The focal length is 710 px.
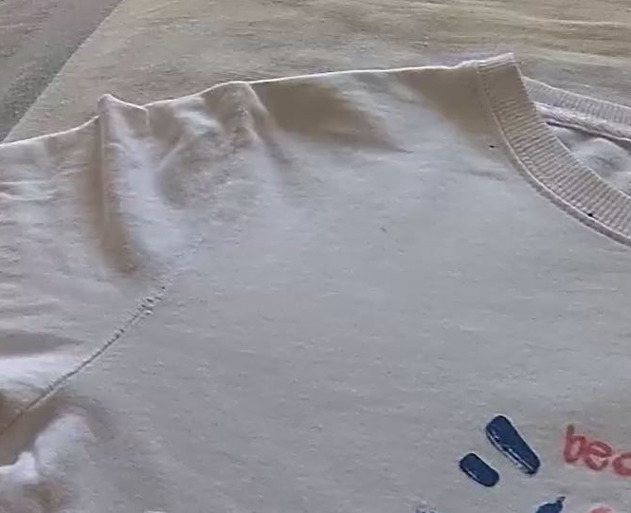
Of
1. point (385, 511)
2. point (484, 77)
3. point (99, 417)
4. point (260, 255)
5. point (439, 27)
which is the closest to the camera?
point (385, 511)

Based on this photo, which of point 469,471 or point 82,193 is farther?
point 82,193

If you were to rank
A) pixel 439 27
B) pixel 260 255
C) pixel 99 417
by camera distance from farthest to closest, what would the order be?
1. pixel 439 27
2. pixel 260 255
3. pixel 99 417

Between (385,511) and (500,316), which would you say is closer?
(385,511)

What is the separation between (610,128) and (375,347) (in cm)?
12.6

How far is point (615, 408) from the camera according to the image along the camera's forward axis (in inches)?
6.85

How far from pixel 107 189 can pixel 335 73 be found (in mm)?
99

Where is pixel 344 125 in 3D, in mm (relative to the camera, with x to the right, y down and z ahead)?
(10, -49, 263)

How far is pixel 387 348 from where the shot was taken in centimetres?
19.9

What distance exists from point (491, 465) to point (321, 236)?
0.094 metres

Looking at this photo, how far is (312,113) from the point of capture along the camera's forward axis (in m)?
0.268

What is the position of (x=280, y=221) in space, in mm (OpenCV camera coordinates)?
(-12, -12, 237)

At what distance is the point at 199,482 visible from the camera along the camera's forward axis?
181 mm

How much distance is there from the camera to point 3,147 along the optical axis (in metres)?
0.288

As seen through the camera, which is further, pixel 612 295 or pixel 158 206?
pixel 158 206

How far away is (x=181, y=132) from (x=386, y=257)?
0.334ft

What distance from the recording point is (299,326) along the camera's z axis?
209 mm

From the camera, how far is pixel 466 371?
0.623ft

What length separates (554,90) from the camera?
0.864ft

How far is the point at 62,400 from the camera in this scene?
0.661 feet

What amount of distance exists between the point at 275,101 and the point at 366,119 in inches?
1.48

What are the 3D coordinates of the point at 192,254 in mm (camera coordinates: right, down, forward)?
(-41, -1, 233)

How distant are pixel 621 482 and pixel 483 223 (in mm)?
95
